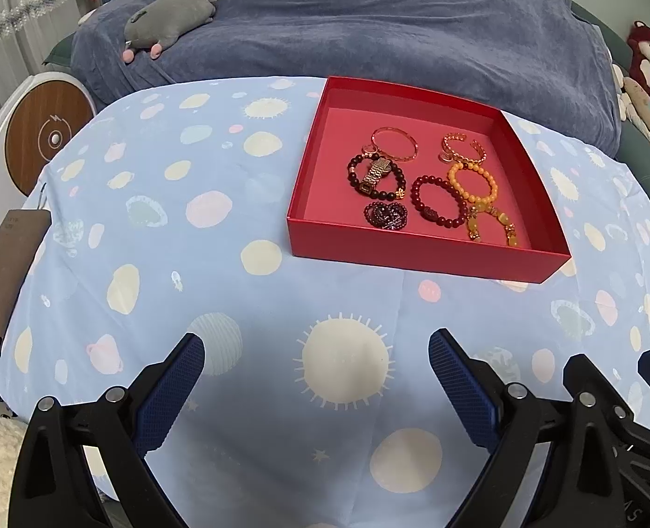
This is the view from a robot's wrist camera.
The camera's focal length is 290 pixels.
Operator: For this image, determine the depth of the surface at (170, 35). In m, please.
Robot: 0.652 m
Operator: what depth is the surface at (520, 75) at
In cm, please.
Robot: 63.4 cm
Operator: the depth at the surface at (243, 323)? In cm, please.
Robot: 20.0 cm
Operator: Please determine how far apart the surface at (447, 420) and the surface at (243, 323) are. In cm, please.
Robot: 16.3 cm
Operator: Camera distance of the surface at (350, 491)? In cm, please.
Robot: 14.2 cm
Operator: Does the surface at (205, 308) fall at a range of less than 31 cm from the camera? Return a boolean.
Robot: true
